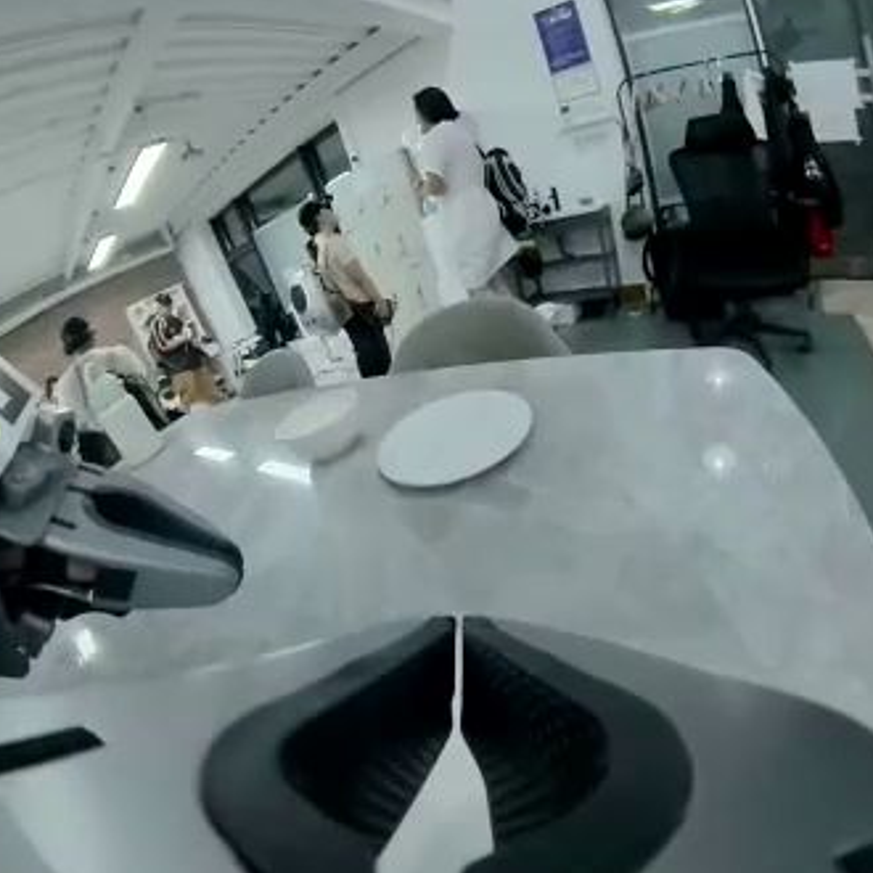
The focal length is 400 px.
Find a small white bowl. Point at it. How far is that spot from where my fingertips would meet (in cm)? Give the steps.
Where the fingertips would meet: pixel (437, 615), depth ≈ 10.7 cm
Small white bowl: pixel (321, 429), depth ≈ 40.3 cm
Forward = object depth - fingertip depth = 40.3 - 10.7 = 29.6 cm
Right of the fingertips ≈ -13.9 cm
Down from the fingertips ≈ -5.1 cm
Straight-line distance = sqrt(forward^2 + right^2 + down^2) = sqrt(29.6^2 + (-13.9)^2 + (-5.1)^2) = 33.1 cm
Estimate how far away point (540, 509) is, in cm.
27.9
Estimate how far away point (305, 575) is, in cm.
29.1
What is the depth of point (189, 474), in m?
0.547
